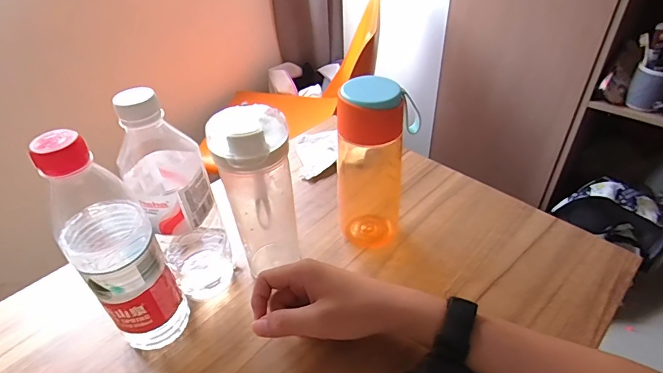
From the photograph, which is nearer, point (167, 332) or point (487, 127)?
point (167, 332)

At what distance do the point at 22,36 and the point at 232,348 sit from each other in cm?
122.6

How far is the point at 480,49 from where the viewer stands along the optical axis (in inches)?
47.77

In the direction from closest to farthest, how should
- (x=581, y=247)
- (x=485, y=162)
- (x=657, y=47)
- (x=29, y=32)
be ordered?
1. (x=581, y=247)
2. (x=657, y=47)
3. (x=29, y=32)
4. (x=485, y=162)

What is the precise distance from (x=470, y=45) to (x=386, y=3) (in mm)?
357

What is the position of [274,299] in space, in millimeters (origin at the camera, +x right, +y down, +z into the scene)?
(-51, 103, 369)

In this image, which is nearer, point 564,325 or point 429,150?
point 564,325

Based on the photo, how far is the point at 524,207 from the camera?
1.706 ft

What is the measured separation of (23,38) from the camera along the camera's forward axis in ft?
3.774

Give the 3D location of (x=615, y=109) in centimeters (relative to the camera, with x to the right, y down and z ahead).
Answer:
(76.4, -20.7, 109.3)

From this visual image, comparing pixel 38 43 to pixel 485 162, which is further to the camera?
pixel 485 162

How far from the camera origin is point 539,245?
0.478m

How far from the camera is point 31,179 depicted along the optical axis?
129.0 centimetres

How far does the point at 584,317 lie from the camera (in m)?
0.401

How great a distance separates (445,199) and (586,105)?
32.99 inches

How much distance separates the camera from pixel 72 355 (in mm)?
398

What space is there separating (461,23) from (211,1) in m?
0.850

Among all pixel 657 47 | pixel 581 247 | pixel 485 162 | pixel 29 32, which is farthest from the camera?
pixel 485 162

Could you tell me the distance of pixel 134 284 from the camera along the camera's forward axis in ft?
1.089

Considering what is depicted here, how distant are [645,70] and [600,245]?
0.822m

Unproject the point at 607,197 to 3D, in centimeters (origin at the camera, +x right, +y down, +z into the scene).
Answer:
(80.2, 3.1, 118.1)

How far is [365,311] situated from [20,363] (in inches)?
13.48

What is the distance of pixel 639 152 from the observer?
1.209 metres
